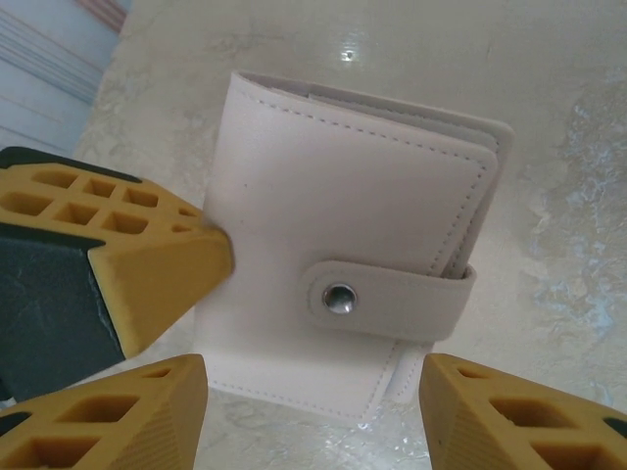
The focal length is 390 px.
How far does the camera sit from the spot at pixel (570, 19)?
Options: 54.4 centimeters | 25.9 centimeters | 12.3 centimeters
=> 25.9 centimeters
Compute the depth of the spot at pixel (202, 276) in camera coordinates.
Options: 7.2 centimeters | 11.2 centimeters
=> 11.2 centimeters
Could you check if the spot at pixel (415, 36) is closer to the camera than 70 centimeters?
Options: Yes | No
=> Yes
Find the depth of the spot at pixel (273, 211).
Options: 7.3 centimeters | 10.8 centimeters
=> 10.8 centimeters
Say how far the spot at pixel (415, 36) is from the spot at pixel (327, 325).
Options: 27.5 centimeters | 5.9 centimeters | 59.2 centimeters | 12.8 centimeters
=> 27.5 centimeters
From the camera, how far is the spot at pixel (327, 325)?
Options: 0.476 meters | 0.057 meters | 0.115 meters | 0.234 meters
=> 0.115 meters
